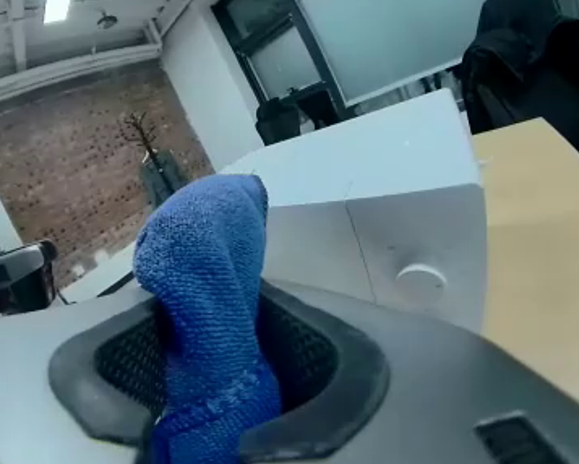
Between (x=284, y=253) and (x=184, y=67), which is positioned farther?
(x=184, y=67)

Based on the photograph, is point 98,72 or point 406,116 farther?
point 98,72

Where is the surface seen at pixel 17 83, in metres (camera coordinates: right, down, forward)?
(-2.612, -1.286, 1.134)

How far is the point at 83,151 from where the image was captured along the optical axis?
2.058 meters

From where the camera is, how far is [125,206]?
2.547 meters

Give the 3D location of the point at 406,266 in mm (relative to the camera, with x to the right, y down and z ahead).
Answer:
(100, 32, 220)

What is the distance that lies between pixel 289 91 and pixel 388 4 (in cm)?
139.3

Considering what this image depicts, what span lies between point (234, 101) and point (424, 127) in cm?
285.1

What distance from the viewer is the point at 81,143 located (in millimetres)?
2022

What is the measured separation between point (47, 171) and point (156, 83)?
1.940 metres

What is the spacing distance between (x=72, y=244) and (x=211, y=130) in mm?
2321

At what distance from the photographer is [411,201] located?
0.182 metres

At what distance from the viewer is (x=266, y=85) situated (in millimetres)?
2622

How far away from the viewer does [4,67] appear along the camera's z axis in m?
1.062

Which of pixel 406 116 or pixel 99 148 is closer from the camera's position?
pixel 406 116

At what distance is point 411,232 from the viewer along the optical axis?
7.75 inches

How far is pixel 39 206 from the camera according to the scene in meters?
1.762

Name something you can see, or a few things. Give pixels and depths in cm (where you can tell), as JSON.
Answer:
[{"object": "microwave", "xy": [390, 201], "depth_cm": 19.0}, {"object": "cloth", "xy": [205, 297]}]
